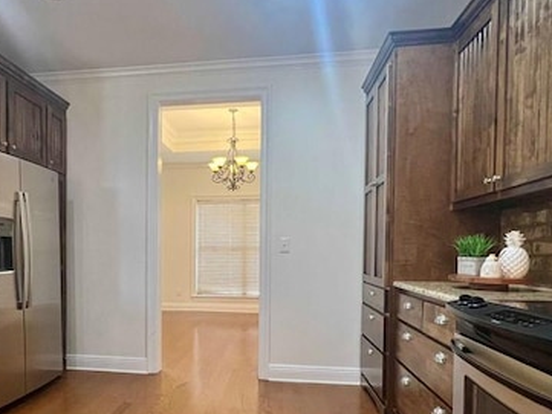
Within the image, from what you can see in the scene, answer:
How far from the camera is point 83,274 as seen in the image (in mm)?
3615

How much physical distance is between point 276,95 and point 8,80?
79.6 inches

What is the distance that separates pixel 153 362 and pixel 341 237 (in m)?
1.93

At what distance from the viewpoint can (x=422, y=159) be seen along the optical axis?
2.79 metres

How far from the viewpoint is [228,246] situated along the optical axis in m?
7.49

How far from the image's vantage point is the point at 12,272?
2627 mm

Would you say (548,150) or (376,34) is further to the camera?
(376,34)

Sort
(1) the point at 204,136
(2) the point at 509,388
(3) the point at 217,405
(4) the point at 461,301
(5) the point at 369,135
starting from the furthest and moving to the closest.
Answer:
(1) the point at 204,136 → (5) the point at 369,135 → (3) the point at 217,405 → (4) the point at 461,301 → (2) the point at 509,388

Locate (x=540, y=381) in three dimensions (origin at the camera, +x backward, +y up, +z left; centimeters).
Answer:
(-117, -46, -68)

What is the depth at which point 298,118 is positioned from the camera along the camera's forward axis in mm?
3717

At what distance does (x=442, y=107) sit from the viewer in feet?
9.27

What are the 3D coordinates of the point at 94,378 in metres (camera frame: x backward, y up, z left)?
(-3.32, -1.43, 1.52)

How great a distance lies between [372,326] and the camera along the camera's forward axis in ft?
10.1

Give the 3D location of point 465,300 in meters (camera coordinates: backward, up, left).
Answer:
(-1.75, -0.37, -0.72)

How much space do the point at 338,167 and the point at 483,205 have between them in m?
1.26

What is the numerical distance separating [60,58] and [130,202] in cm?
128

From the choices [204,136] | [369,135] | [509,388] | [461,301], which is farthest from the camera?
[204,136]

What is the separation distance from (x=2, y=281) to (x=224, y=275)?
16.5 feet

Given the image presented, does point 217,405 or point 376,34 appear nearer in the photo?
point 217,405

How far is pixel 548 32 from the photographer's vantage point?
6.48 ft

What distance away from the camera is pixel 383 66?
3068mm

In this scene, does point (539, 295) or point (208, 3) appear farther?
point (208, 3)

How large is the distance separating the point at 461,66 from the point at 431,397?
1853 mm
